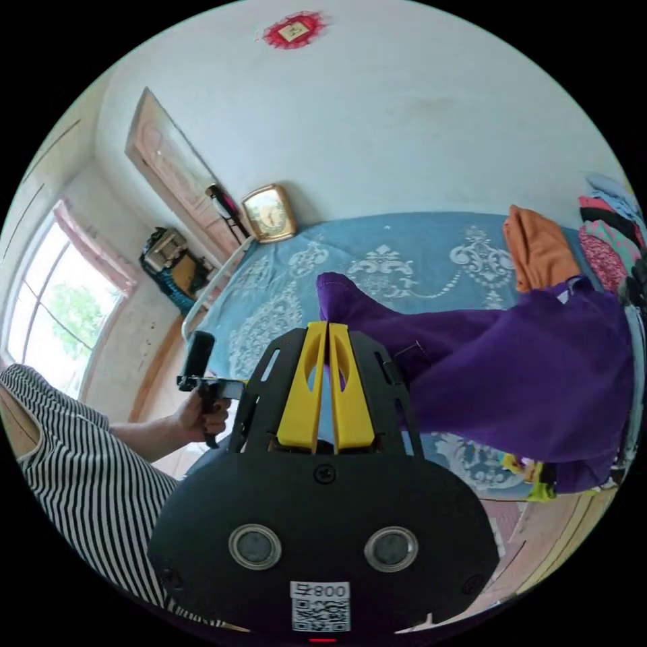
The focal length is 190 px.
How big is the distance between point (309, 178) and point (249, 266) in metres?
0.68

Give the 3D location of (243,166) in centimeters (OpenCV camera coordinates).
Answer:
(-52.8, -101.8, 86.0)

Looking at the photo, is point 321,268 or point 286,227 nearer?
point 321,268

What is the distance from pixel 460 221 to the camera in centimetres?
63.4

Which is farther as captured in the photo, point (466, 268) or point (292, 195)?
point (292, 195)

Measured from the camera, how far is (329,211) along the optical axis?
39.45 inches

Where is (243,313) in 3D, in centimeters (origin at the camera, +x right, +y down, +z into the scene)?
(-42.6, -8.0, 90.3)

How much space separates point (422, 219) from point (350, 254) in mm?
395

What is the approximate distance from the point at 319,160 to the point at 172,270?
225.8 centimetres

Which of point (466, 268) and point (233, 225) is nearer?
point (466, 268)

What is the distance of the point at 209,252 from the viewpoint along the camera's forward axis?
1932 millimetres

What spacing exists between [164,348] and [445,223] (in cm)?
387.1

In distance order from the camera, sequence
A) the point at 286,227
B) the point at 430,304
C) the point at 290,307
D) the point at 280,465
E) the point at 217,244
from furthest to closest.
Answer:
1. the point at 217,244
2. the point at 286,227
3. the point at 290,307
4. the point at 430,304
5. the point at 280,465

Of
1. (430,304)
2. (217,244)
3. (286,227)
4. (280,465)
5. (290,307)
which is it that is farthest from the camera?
(217,244)

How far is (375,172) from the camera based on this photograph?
0.70 meters

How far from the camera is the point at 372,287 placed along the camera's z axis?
64.8 cm

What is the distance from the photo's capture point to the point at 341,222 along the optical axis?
0.98m

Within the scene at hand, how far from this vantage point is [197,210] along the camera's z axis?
144.1cm

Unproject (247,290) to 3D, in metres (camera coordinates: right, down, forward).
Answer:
(-0.456, -0.220, 1.011)

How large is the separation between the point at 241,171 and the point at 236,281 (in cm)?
74.5

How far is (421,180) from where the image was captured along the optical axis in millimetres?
644

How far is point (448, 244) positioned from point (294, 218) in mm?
956

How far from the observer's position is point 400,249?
2.267 ft
